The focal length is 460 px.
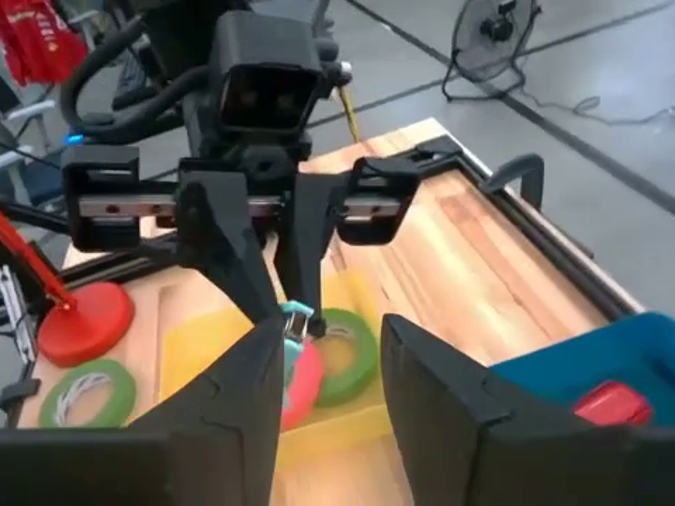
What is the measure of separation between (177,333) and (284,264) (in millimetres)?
374

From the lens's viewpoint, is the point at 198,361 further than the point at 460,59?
No

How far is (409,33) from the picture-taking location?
148.82 inches

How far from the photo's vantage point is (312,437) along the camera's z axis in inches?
17.35

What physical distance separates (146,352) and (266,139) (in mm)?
482

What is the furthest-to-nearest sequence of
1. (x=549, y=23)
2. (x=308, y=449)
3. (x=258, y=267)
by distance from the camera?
(x=549, y=23), (x=308, y=449), (x=258, y=267)

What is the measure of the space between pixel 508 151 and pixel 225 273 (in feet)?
7.586

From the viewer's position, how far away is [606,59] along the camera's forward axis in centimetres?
274.4

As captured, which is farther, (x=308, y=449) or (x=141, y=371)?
(x=141, y=371)

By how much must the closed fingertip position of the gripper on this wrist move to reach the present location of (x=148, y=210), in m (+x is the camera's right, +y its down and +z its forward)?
(-0.091, -0.040, 0.104)

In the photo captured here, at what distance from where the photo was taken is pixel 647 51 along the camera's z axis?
8.884 ft

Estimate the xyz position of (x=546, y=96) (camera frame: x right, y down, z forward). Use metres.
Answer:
(1.126, -0.851, 2.595)

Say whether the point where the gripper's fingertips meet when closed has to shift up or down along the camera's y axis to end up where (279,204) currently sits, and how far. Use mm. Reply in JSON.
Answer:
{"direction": "up", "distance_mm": 45}

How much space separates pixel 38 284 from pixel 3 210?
0.404ft

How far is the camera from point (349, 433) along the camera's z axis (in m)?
0.448

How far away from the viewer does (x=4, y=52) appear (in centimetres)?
338.6

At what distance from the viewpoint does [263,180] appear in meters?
0.233

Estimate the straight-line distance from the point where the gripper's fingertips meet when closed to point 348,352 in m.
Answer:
0.448

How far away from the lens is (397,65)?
3.366 meters

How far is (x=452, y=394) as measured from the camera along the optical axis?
7.2 cm

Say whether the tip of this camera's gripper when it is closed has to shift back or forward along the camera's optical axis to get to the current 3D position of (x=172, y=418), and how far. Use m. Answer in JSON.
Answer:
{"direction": "back", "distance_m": 0.052}

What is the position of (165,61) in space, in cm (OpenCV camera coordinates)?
(-9.8, -11.0, 25.2)

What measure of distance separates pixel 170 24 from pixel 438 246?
49.1 centimetres

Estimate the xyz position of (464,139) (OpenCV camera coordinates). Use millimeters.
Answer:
(653, -588, 2449)

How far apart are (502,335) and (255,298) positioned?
1.349 ft

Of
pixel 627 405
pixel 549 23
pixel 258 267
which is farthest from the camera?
pixel 549 23

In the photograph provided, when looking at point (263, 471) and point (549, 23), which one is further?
point (549, 23)
